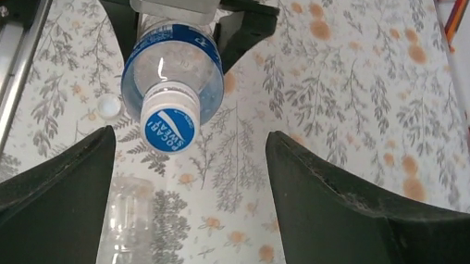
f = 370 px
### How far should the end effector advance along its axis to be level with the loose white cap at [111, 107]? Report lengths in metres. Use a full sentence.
Only counting the approach direction, the loose white cap at [111, 107] is forward of the fingertip plane by 0.205 metres.

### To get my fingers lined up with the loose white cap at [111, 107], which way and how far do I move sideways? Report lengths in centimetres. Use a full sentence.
Measured sideways from the fingers, the position of the loose white cap at [111, 107] is 10.6 centimetres left.

